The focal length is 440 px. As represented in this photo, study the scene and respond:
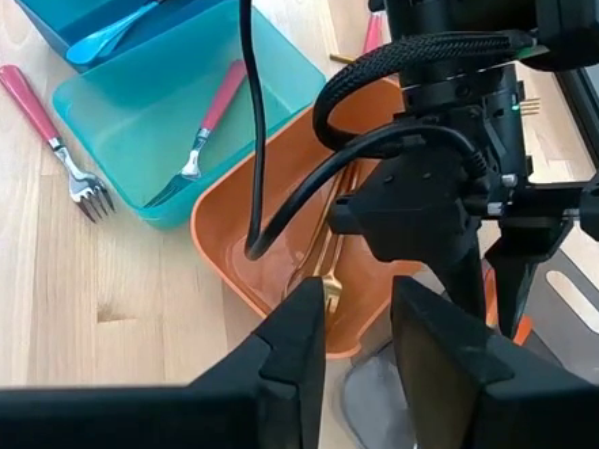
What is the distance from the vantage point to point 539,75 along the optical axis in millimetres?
479

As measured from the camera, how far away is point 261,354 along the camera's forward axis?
0.07 meters

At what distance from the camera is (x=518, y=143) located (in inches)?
8.37

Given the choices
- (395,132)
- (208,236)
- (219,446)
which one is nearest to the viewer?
(219,446)

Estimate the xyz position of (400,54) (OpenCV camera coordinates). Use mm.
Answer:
(41, -69, 178)

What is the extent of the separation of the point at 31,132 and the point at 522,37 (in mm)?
389

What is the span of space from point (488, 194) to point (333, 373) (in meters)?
0.21

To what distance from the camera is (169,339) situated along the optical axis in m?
0.33

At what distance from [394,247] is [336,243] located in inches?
6.58

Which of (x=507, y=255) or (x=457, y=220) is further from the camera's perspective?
(x=507, y=255)

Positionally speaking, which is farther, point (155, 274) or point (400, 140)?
point (155, 274)

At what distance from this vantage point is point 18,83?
39.5cm

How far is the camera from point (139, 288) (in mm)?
345

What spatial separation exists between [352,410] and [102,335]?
19.5 cm

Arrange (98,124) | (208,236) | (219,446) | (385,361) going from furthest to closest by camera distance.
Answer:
(98,124) → (385,361) → (208,236) → (219,446)

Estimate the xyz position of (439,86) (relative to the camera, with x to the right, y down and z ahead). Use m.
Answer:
(0.063, -0.062, 0.196)

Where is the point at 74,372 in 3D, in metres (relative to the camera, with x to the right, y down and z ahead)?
(-0.162, 0.107, 0.317)

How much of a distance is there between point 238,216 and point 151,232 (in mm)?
76

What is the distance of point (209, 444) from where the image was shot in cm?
3.5

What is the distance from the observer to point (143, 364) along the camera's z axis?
0.32m

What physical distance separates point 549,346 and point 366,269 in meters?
0.16

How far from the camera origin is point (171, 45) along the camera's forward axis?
374mm
